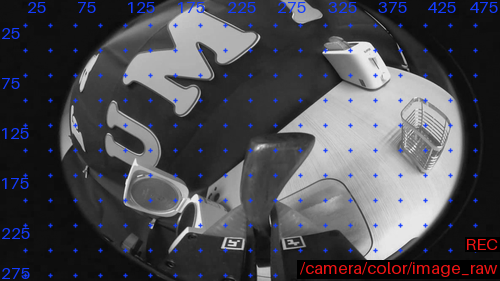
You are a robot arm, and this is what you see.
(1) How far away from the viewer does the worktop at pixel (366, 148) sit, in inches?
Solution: 8.8
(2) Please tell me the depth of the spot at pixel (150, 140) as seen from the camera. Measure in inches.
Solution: 15.7
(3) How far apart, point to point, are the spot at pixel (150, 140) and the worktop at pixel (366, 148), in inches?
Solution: 25.9
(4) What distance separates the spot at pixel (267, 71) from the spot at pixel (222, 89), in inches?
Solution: 5.9
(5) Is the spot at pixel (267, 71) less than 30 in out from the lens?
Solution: yes
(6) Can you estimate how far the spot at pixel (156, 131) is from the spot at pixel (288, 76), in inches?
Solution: 19.6
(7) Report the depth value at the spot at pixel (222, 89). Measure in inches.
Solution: 14.9
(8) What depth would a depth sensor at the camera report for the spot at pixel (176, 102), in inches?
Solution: 13.9
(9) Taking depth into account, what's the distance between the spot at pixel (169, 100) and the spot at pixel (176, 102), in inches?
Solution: 0.9
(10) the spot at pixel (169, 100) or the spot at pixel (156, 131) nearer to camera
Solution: spot at pixel (169, 100)
